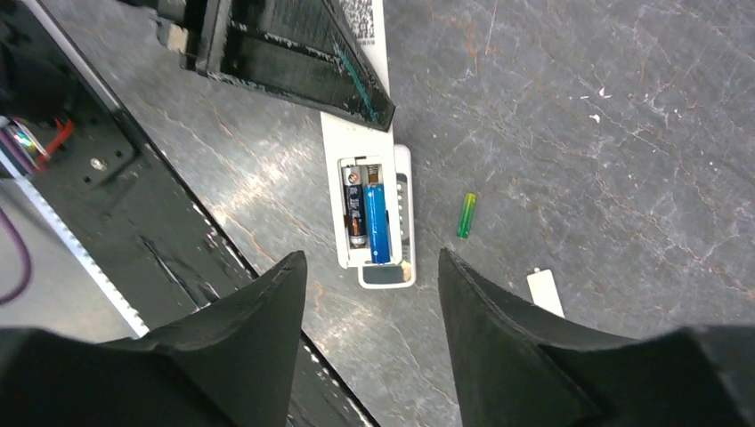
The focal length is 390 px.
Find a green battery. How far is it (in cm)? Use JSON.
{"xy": [470, 199], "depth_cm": 36.2}
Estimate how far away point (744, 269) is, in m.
0.368
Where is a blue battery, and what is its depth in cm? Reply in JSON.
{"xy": [378, 235], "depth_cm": 20.5}
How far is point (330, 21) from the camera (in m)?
0.170
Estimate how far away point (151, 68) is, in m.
0.373
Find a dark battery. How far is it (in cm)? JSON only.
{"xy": [353, 171], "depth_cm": 19.8}
